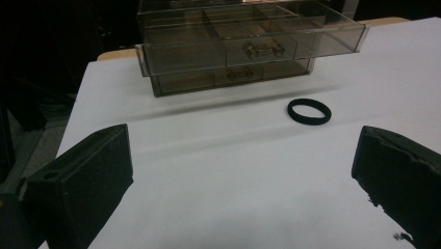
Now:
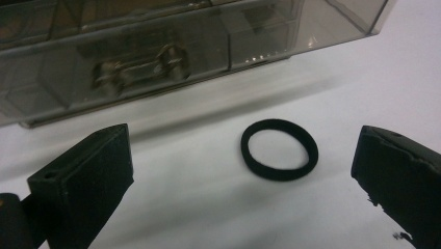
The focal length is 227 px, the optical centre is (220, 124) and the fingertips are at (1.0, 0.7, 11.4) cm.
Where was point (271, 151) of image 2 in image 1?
[305, 111]
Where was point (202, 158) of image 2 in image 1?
[265, 114]
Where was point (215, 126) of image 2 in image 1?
[270, 101]
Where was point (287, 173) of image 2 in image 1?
[314, 120]
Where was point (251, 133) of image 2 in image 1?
[292, 104]
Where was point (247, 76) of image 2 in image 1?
[285, 81]
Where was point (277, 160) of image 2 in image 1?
[308, 114]
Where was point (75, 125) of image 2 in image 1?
[183, 97]
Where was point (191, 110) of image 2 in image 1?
[254, 94]
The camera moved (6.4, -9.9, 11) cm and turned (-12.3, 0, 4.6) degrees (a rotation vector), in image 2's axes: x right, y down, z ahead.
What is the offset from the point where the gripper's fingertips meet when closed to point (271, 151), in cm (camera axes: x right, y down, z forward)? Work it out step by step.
In image 1: (305, 111)
Lens distortion: small
Without the rotation = (305, 111) rotated by (12.3, 0, -4.6) degrees = (305, 54)
Disparity in y = 54 - 151 = -97 px
Pixels from centre = 54 - 124 = -70 px
Depth = (focal length * move down - pixels from centre * move ahead) / disparity = (227 * (-9.9) - (-70) * 11) / (-97) = (-2247.3 - (-770)) / (-97) = -1477.3 / (-97) = 15.2 cm
Right of the camera = (x - centre x) * depth / focal length = (271 - 220) * 15.2 / 227 = 3.4 cm
Down from the camera = (y - centre y) * depth / focal length = (151 - 124) * 15.2 / 227 = 1.8 cm
From the fingertips = (right, down, depth) - fingertips = (3.4, 1.8, 15.2) - (1.0, 0.7, 11.4) = (2.4, 1.1, 3.8) cm
Between the fingers? no
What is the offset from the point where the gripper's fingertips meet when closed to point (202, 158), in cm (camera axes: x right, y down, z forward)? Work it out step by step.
In image 1: (265, 114)
Lens distortion: small
Without the rotation = (265, 114) rotated by (12.3, 0, -4.6) degrees = (264, 60)
Disparity in y = 60 - 158 = -98 px
Pixels from centre = 60 - 124 = -64 px
Depth = (focal length * move down - pixels from centre * move ahead) / disparity = (227 * (-9.9) - (-64) * 11) / (-98) = (-2247.3 - (-704)) / (-98) = -1543.3 / (-98) = 15.7 cm
Right of the camera = (x - centre x) * depth / focal length = (202 - 220) * 15.7 / 227 = -1.2 cm
Down from the camera = (y - centre y) * depth / focal length = (158 - 124) * 15.7 / 227 = 2.4 cm
From the fingertips = (right, down, depth) - fingertips = (-1.2, 2.4, 15.7) - (1.0, 0.7, 11.4) = (-2.2, 1.7, 4.3) cm
Between the fingers? no
